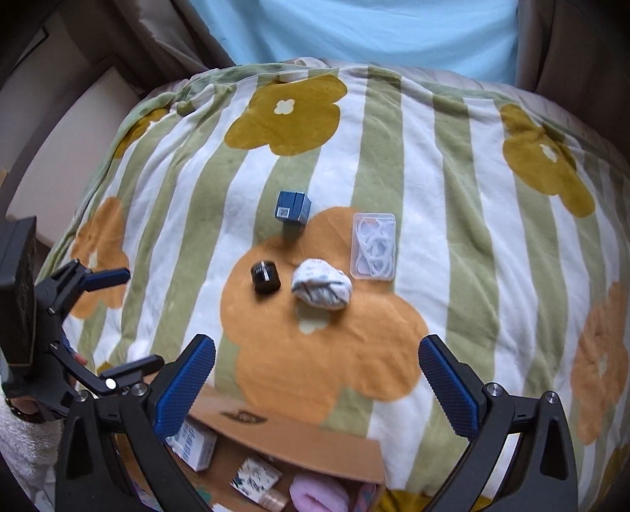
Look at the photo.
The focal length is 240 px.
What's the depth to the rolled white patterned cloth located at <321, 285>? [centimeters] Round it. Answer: Somewhere near 26 cm.
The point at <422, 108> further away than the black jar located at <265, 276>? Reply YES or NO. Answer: YES
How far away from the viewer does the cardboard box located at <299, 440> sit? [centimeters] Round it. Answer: About 19 cm.
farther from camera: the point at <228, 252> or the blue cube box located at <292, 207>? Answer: The point at <228, 252>, it's more distant.
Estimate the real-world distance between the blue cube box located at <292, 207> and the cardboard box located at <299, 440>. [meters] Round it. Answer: Around 0.27 m.
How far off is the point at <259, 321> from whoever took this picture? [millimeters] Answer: Around 300 mm.
